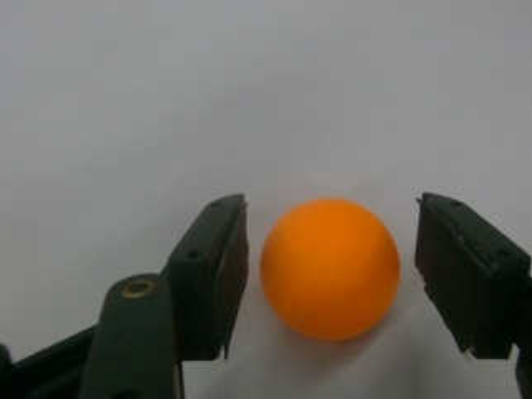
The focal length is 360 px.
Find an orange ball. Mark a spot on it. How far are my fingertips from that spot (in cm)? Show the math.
Where the fingertips would meet: at (328, 223), depth: about 11.4 cm
Orange ball: at (330, 261), depth: about 9.1 cm
Forward = object depth - fingertip depth = 9.1 - 11.4 = -2.3 cm
Right of the fingertips: about -0.2 cm
Down from the fingertips: about 0.8 cm
Distance = sqrt(forward^2 + right^2 + down^2) = sqrt((-2.3)^2 + (-0.2)^2 + 0.8^2) = 2.4 cm
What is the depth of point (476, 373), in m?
0.11
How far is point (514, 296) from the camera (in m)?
0.07
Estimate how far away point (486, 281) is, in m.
0.07
